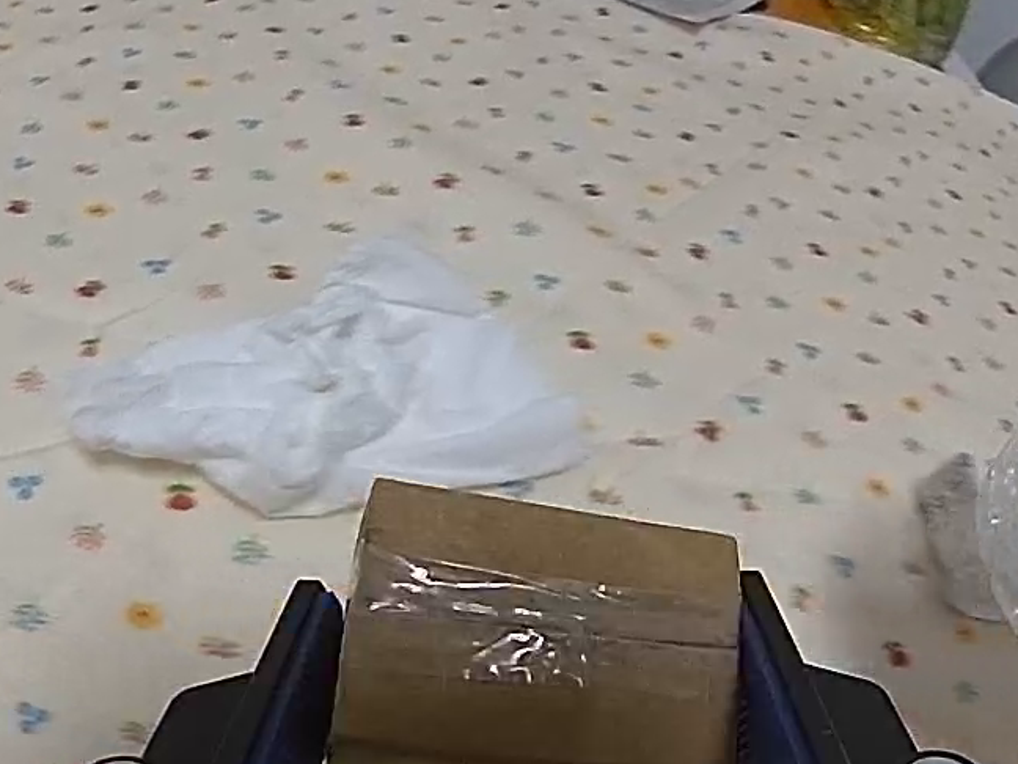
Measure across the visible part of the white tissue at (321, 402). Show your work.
Actual size ≈ 4.8 cm
Edge pixels: (306, 303), (339, 508)
Size in the image = √((339 - 306)² + (508 - 303)²) = 208 px
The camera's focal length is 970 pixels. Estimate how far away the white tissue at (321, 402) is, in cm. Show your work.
Distance from the camera = focal length · actual size / size in the image = 970 · 4.8 / 208 = 22.4 cm
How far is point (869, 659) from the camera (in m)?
0.220
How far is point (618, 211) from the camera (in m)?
0.340
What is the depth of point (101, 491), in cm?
20.6
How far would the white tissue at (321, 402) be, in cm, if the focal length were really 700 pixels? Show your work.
Distance from the camera = focal length · actual size / size in the image = 700 · 4.8 / 208 = 16.2 cm
